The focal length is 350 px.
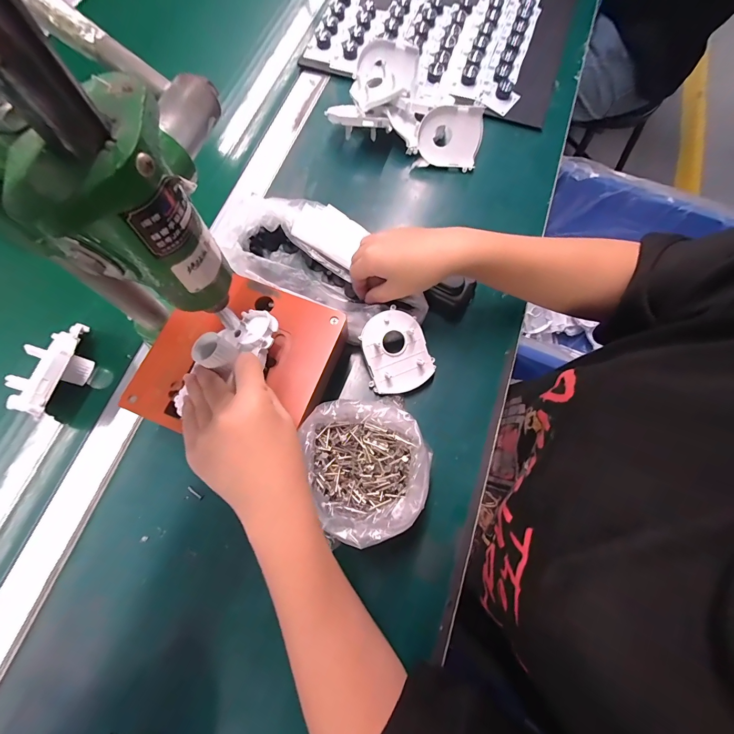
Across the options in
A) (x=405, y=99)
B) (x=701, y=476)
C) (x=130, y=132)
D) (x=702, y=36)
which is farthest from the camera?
(x=702, y=36)

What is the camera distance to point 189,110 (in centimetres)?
19.3

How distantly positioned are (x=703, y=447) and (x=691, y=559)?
56mm

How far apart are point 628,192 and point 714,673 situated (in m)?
0.742

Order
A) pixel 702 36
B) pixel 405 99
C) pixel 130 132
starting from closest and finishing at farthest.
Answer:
pixel 130 132 < pixel 405 99 < pixel 702 36

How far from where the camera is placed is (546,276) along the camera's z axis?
33.9cm

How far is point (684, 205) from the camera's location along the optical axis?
2.077 ft

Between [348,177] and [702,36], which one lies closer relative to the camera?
[348,177]

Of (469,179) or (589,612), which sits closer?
(589,612)

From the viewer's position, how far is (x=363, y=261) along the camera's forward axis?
0.344m

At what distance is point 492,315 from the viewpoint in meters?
0.415

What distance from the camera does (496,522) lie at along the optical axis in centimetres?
27.3

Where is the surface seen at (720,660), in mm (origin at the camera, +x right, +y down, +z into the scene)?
(155, 129, 156)

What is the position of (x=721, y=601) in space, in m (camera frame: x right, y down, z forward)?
(0.164, 0.108, 0.164)

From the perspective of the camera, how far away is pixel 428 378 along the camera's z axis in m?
0.374

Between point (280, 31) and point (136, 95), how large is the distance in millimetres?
580

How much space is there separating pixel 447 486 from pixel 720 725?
0.696 ft

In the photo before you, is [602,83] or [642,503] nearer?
[642,503]

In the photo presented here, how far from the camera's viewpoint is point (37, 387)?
325 mm

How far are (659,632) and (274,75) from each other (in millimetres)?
716

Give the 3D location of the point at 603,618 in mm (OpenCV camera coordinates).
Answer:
(124, 132, 187)

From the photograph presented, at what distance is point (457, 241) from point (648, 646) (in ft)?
0.966

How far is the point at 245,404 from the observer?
0.764 ft
